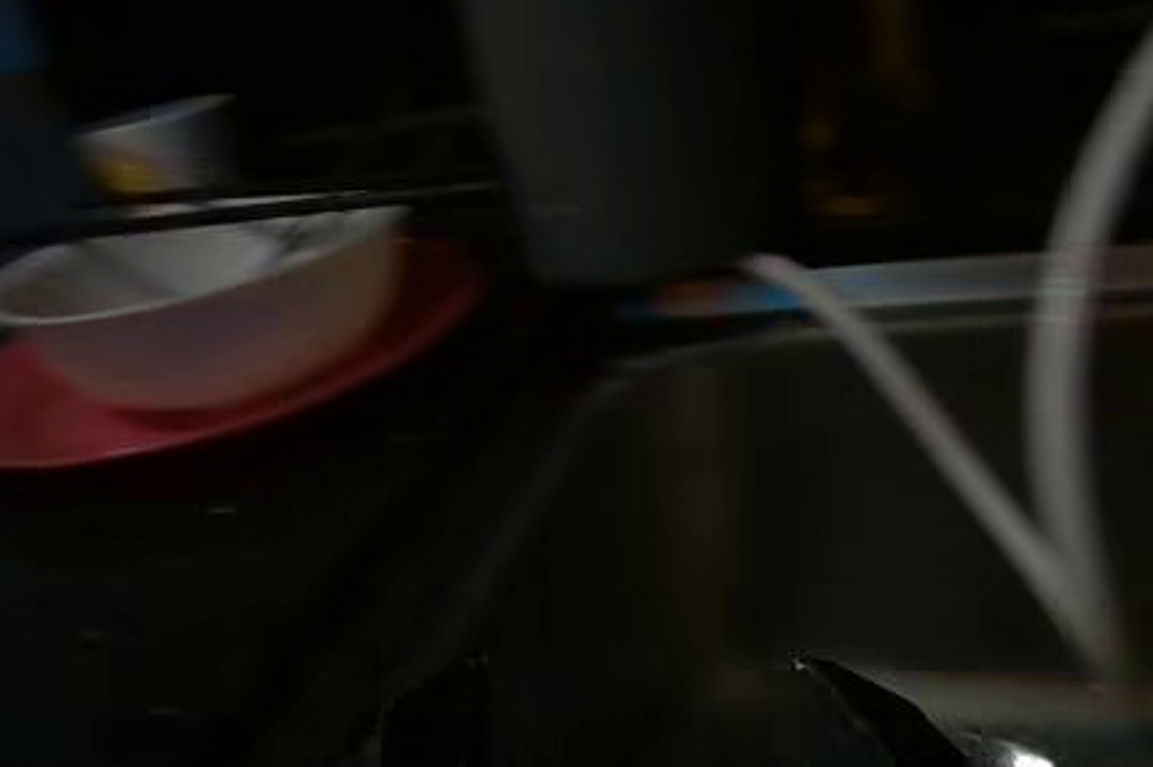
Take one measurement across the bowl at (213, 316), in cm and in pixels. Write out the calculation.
Real span ≈ 12.3 cm
Edge pixels: (25, 337), (390, 297)
Span in the image = sqrt((390 - 25)^2 + (337 - 297)^2) = 367 px
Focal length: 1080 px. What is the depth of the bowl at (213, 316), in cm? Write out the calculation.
Distance = focal length * real span / span in the image = 1080 * 12.3 / 367 = 36.2 cm
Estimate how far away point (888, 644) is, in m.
0.498
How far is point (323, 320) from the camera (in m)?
0.368
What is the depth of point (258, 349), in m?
0.361
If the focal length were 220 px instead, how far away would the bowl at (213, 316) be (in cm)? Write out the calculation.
Distance = focal length * real span / span in the image = 220 * 12.3 / 367 = 7.4 cm
